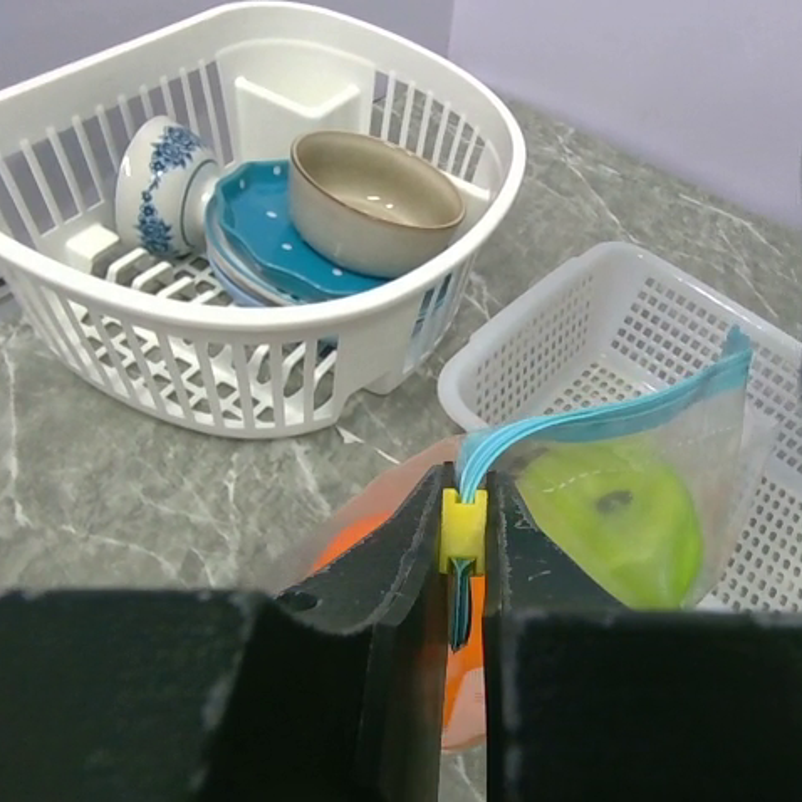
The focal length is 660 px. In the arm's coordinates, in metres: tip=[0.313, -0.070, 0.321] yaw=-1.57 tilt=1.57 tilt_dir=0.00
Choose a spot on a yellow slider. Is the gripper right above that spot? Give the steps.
Yellow slider: at (463, 531)
Going straight down, the gripper lands at: (404, 762)
Gap right in the image ≈ -0.004 m
Gap up in the image ≈ -0.022 m (measured in the arm's xy plane; from this camera angle, the point appears above the landing spot)
Image right, in the arm's axes = (cos(yaw), sin(yaw)) = (cos(-1.57), sin(-1.57)) = (0.001, -1.000)
Image up, in the arm's axes = (-sin(yaw), cos(yaw)) = (1.000, 0.001)
Move = gap right × image right + gap up × image up = -0.004 × (0.001, -1.000) + (-0.022) × (1.000, 0.001) = (-0.022, 0.004) m
Goal = tip + move = (0.313, -0.070) + (-0.022, 0.004) = (0.291, -0.066) m
Length of the move = √((-0.022)² + 0.004²) = 0.022 m
Lined up (within 0.02 m)? 0.022 ≥ 0.02, so no
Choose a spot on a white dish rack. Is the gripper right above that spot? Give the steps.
White dish rack: at (166, 361)
Going straight down, the gripper lands at: (404, 762)
Gap right in the image ≈ -0.173 m
Gap up in the image ≈ 0.195 m
Image right, in the arm's axes = (cos(yaw), sin(yaw)) = (cos(-1.57), sin(-1.57)) = (0.001, -1.000)
Image up, in the arm's axes = (-sin(yaw), cos(yaw)) = (1.000, 0.001)
Move = gap right × image right + gap up × image up = -0.173 × (0.001, -1.000) + 0.195 × (1.000, 0.001) = (0.195, 0.173) m
Goal = tip + move = (0.313, -0.070) + (0.195, 0.173) = (0.508, 0.103) m
Length of the move = √(0.195² + 0.173²) = 0.261 m
Lined up (within 0.02 m)? 0.261 ≥ 0.02, so no
